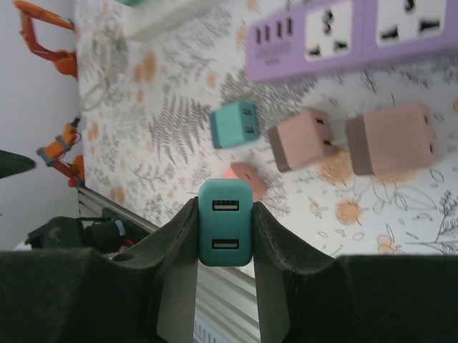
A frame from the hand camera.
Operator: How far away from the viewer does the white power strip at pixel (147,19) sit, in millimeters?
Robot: 367 millimeters
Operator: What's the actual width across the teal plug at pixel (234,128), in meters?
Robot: 0.049 meters
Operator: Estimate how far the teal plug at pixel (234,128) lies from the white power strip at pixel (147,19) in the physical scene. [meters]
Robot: 0.215 meters
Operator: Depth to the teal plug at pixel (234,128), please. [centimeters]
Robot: 27.4 centimeters
